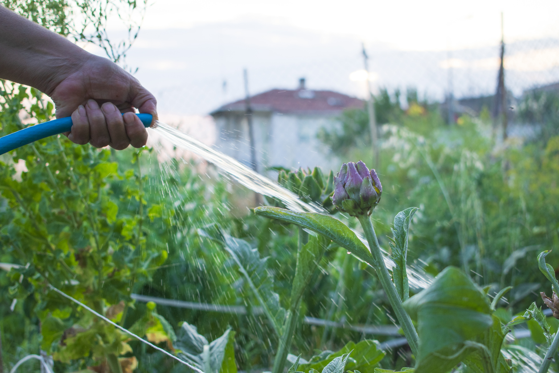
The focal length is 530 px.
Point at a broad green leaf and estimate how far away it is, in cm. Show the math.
Pixel: (320, 228)
Endpoints: (257, 207), (371, 255)
Size in the image = √((371 − 257)² + (255 − 207)²) = 124 px
Real size ≈ 18.7 cm
Distance from the camera = focal length × real size / size in the image = 530 × 18.7 / 124 = 79.9 cm
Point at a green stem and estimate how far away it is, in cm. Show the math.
Pixel: (389, 284)
Endpoints: (361, 216), (417, 355)
Size in the image = √((417 − 361)² + (355 − 216)²) = 150 px
Real size ≈ 22.4 cm
Distance from the camera = focal length × real size / size in the image = 530 × 22.4 / 150 = 79.1 cm
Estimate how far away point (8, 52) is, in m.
0.995
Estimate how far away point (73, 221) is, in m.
1.132
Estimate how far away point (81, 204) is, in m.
1.152
